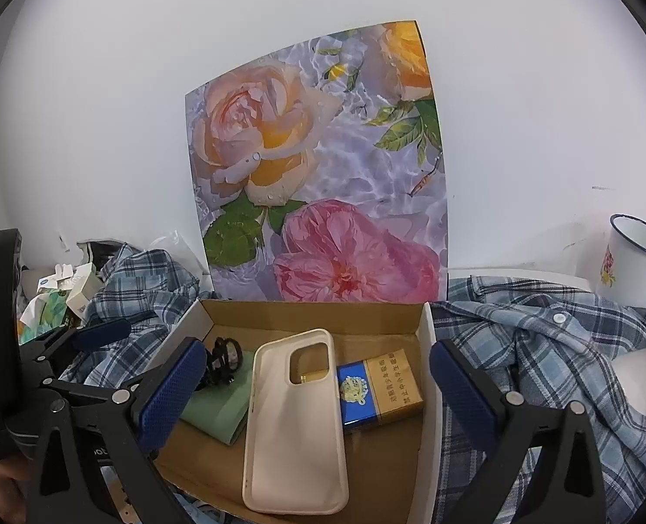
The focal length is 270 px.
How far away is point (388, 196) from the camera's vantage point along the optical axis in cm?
23.3

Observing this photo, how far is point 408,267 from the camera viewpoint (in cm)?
24.6

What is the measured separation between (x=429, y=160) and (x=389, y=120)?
51mm

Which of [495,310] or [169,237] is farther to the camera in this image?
[169,237]

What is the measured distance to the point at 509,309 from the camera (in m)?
0.193

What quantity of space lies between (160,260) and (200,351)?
342mm

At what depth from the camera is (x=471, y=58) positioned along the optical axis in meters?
0.186

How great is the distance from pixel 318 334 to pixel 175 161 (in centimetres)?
33.4

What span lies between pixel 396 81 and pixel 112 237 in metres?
0.651

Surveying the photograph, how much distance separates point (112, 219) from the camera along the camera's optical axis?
0.462m

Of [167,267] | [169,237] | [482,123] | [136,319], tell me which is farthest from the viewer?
[169,237]

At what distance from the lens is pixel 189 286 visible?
360mm

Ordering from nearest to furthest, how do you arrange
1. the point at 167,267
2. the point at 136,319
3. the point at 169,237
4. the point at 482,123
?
the point at 482,123 < the point at 136,319 < the point at 167,267 < the point at 169,237

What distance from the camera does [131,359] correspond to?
24.2cm

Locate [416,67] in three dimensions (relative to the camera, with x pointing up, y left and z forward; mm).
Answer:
(175, -86, 183)

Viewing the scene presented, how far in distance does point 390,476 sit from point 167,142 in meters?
0.476

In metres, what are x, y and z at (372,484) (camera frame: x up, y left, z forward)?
(-0.145, -0.033, 0.128)

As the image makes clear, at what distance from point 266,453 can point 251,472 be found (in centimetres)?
2.0

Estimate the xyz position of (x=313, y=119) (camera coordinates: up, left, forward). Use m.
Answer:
(0.139, 0.009, 0.234)

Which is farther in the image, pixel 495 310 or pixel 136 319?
pixel 136 319

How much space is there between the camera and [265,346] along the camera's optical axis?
231 millimetres

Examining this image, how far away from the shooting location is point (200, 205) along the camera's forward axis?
317mm
